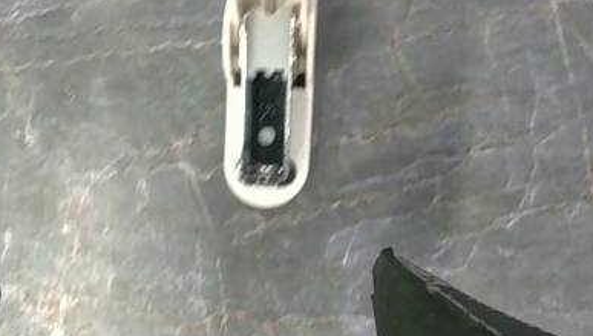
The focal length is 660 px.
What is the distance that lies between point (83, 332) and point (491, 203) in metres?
0.145

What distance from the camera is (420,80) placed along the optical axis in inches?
8.70

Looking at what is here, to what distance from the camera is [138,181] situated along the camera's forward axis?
0.739 ft

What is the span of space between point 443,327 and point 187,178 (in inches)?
5.11

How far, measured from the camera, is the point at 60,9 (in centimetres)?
22.3

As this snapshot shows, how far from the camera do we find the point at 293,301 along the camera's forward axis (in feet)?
0.740

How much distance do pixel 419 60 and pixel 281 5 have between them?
0.050 m

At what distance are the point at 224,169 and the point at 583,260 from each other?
0.383ft

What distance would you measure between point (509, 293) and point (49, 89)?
168mm

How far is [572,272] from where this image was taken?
0.730 feet

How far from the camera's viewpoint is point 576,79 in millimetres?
220

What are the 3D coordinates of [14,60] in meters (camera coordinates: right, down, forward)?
(-0.100, -0.038, 0.224)

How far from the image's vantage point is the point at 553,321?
22.3 centimetres

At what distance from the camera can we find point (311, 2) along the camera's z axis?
0.204 metres

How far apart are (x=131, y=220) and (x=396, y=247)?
90mm

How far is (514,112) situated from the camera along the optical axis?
22.1 cm

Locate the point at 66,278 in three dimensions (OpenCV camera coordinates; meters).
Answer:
(-0.083, 0.040, 0.228)

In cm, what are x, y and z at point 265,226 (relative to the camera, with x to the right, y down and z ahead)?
(-1.1, 2.0, 22.5)

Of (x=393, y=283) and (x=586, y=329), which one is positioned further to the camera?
(x=586, y=329)

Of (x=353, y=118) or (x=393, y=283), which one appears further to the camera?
(x=353, y=118)

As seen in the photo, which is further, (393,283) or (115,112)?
(115,112)
